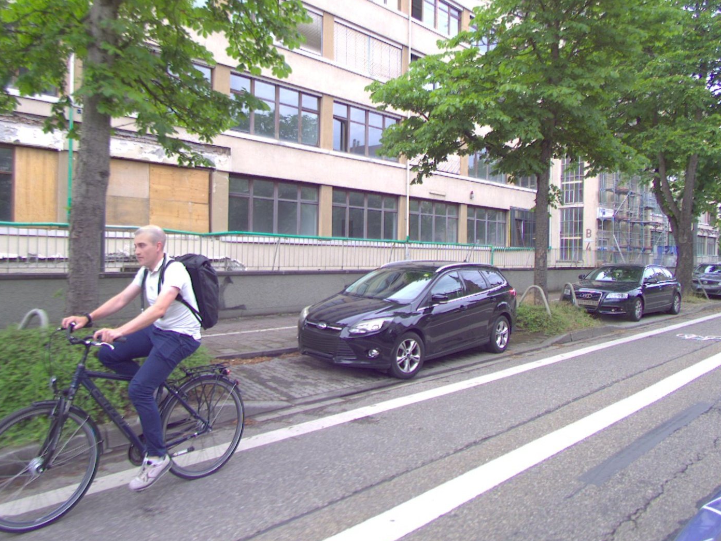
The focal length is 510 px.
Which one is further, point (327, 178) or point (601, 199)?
point (601, 199)

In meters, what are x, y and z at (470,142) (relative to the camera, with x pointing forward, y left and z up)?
(12.02, -2.49, 2.83)

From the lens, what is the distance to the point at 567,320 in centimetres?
1095

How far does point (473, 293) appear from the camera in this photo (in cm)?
827

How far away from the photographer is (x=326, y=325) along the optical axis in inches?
271

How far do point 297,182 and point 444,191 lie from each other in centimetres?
1111

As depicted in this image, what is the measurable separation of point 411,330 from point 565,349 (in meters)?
3.52

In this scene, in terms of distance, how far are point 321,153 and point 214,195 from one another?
6.12 metres

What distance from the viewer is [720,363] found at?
8.04m

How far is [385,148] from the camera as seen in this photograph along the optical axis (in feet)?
40.1

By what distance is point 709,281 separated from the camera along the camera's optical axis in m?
22.3

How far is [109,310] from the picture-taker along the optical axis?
325 centimetres

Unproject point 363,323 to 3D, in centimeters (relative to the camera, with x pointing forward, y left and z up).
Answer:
(682, -2, -67)

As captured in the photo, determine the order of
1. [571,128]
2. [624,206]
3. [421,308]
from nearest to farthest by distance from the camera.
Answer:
1. [421,308]
2. [571,128]
3. [624,206]

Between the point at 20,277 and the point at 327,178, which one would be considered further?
the point at 327,178

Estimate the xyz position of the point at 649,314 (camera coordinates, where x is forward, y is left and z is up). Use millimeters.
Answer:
(15346, -7983, -1155)

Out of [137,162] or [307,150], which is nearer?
[137,162]

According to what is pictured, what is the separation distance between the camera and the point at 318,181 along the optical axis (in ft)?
79.1

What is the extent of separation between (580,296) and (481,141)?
17.1ft

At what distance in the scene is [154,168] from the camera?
60.7ft

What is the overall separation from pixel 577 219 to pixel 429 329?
36304mm

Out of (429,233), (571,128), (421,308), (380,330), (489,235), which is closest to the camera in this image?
(380,330)

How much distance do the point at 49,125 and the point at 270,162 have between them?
623 inches
